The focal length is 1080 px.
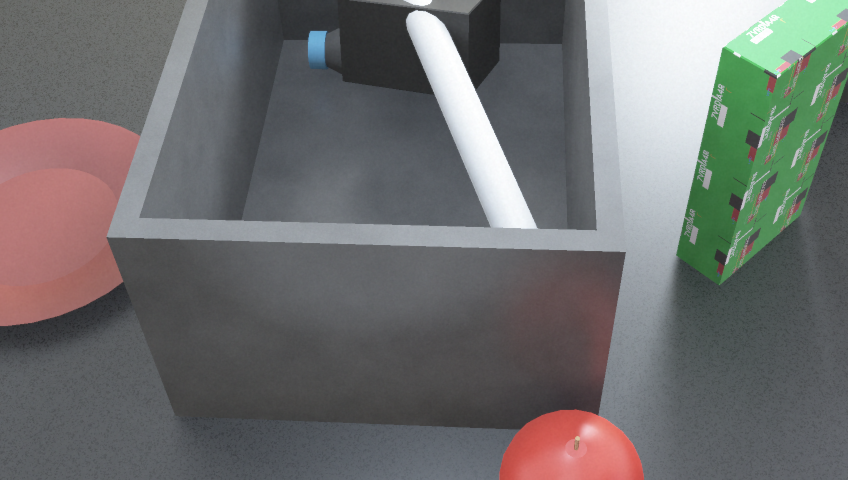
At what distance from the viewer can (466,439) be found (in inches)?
25.89

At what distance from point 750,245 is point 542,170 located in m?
0.161

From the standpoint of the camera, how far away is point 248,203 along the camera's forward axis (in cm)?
78.8

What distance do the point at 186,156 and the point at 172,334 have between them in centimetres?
10.6

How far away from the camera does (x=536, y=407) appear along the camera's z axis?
0.641 metres

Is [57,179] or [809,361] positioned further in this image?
[57,179]

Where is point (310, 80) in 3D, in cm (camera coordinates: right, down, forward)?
(-9.2, -12.9, 87.6)

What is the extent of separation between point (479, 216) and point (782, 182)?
20.7 centimetres

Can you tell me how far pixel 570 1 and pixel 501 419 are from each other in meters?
0.326

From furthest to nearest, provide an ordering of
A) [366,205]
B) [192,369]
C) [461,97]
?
[366,205], [461,97], [192,369]

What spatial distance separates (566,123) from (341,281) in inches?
12.07

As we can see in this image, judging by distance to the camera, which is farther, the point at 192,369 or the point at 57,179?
the point at 57,179

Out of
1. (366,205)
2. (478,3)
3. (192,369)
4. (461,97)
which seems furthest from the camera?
(366,205)

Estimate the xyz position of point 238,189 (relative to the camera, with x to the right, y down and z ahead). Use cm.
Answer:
(-13.1, -3.6, 76.6)

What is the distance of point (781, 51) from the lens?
604 millimetres

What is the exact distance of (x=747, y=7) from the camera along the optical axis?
0.924 meters

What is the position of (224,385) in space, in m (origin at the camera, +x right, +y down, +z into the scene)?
(-0.119, 0.087, 0.645)

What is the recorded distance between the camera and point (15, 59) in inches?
35.82

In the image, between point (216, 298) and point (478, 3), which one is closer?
point (216, 298)

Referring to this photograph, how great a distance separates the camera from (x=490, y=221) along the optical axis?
642 mm

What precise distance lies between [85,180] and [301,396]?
0.277 m

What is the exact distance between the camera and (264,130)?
33.02 inches

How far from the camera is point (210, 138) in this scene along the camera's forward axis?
27.08 inches
